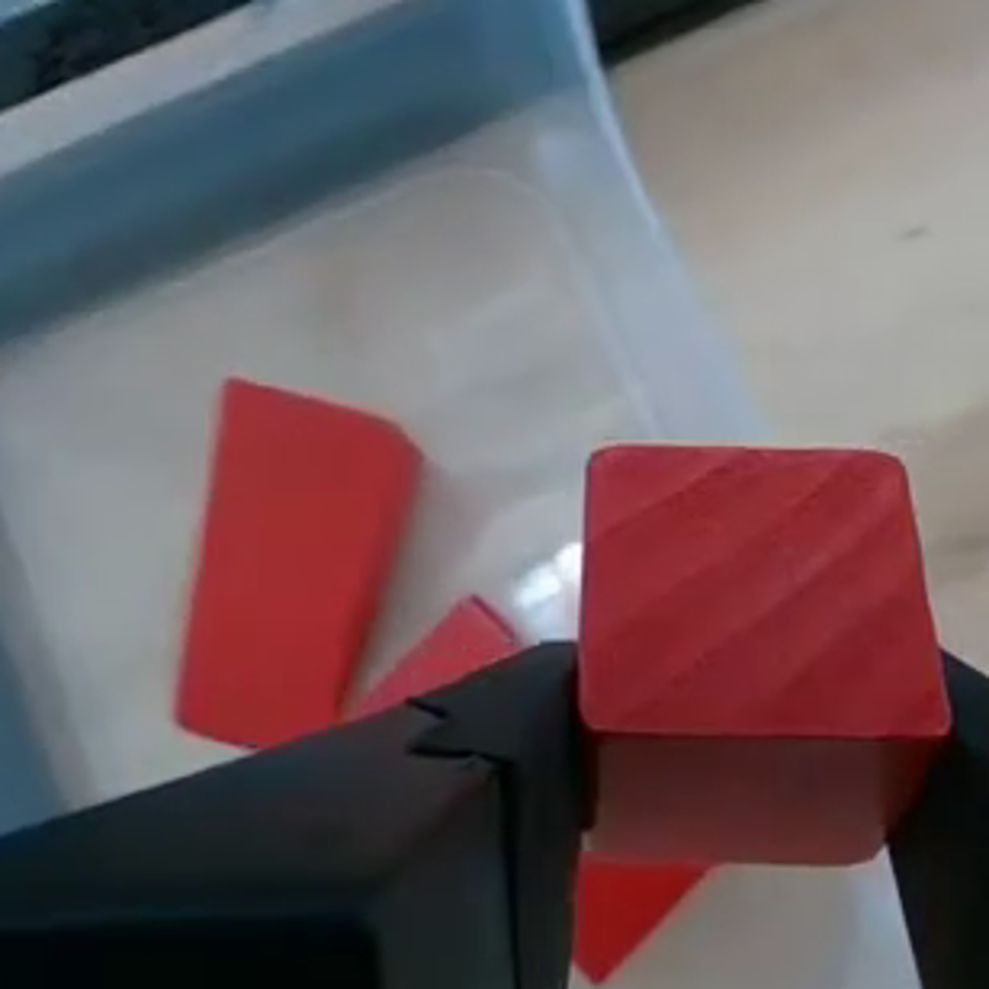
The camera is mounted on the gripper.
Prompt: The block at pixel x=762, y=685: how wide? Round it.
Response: 1 inch

